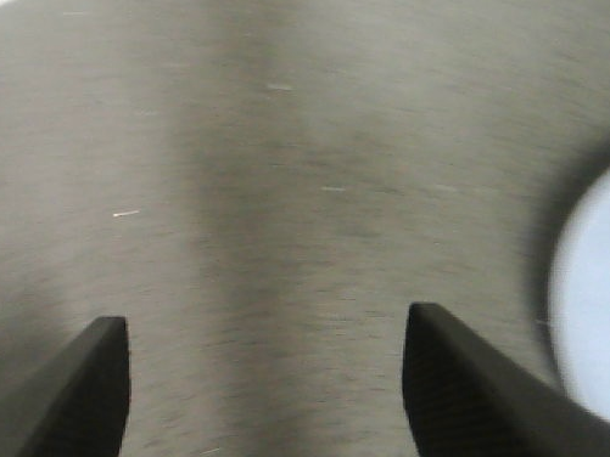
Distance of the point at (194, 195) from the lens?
40.2 cm.
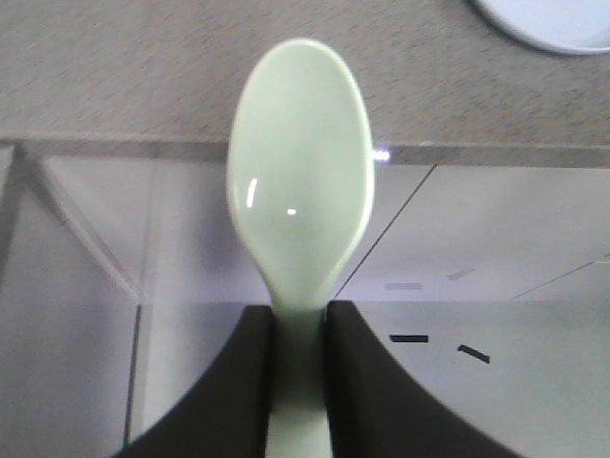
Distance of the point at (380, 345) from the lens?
9.7 cm.
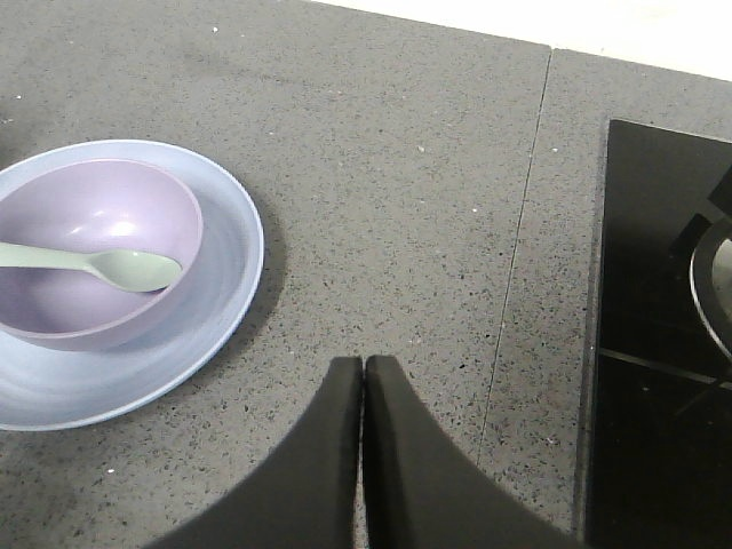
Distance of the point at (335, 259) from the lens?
39.7 cm.
